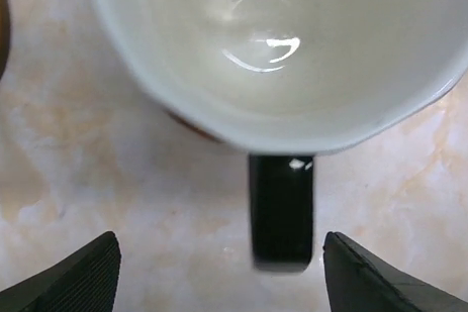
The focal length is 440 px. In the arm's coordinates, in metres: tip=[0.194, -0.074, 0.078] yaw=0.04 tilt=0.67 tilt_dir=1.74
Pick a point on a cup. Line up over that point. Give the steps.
Cup: at (293, 43)
Going straight down, the gripper lands at: (235, 198)
Gap right in the image ≈ 0.026 m
Gap up in the image ≈ 0.073 m
Image right, in the arm's axes = (cos(yaw), sin(yaw)) = (cos(0.04), sin(0.04)) = (0.999, 0.040)
Image up, in the arm's axes = (-sin(yaw), cos(yaw)) = (-0.040, 0.999)
Move = gap right · image right + gap up · image up = 0.026 · (0.999, 0.040) + 0.073 · (-0.040, 0.999) = (0.023, 0.074) m
Target = tip + move = (0.194, -0.074) + (0.023, 0.074) = (0.217, 0.000) m
Length of the move = √(0.023² + 0.074²) = 0.077 m
Lined up before the move (within 0.02 m)? 0.077 ≥ 0.02, so no
